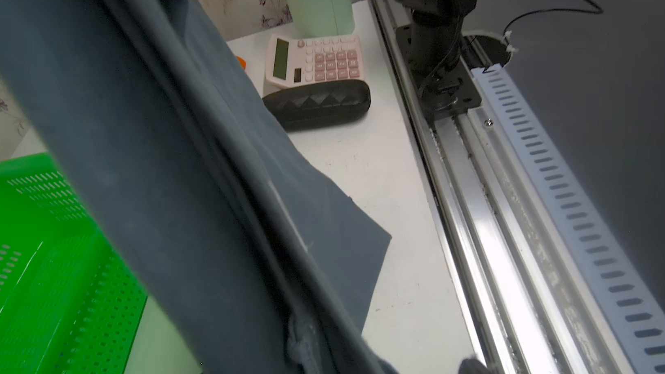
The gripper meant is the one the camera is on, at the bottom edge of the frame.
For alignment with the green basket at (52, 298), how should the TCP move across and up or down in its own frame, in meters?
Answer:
Shift 0.349m to the left and 0.140m down.
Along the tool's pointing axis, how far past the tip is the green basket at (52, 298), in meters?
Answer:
Something like 0.189m.
